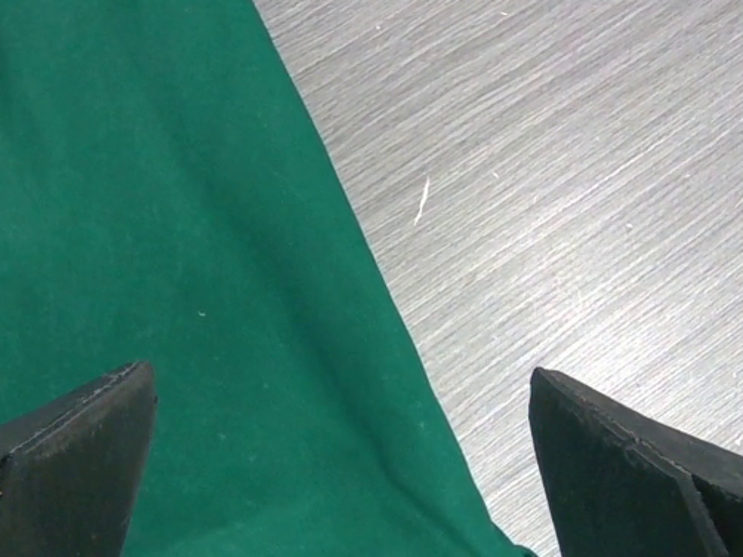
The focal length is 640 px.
The side-to-side move that centers the gripper on the green cloth seen at (19, 240) is 0.132 metres to the left.
Ignoring sideways offset, the green cloth seen at (19, 240) is ahead of the fingertips along the gripper's pointing direction by 0.103 metres.
